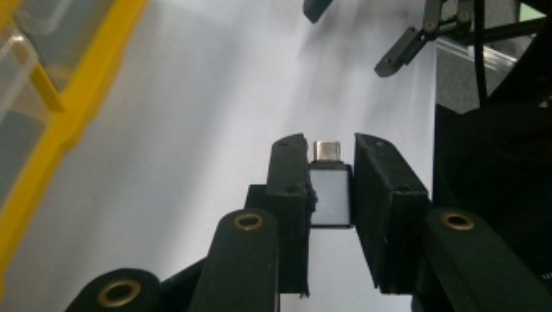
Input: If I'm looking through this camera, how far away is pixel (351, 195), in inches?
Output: Somewhere near 4in.
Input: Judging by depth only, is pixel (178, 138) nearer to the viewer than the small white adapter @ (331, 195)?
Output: Nope
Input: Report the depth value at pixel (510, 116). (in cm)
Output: That's 36cm.
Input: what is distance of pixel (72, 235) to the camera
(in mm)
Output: Maybe 230mm.
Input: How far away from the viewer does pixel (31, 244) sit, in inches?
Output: It's roughly 9in from the lens.
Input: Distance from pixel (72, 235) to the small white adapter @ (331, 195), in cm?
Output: Just about 19cm.
